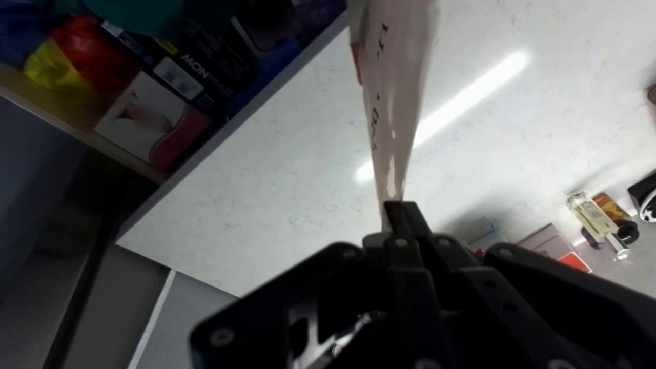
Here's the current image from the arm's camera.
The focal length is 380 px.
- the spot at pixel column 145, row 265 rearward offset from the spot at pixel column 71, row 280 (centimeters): 7.9
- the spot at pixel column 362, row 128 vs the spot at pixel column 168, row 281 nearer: spot at pixel column 362, row 128
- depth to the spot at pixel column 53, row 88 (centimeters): 57.8
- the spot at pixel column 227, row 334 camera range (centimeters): 8.6
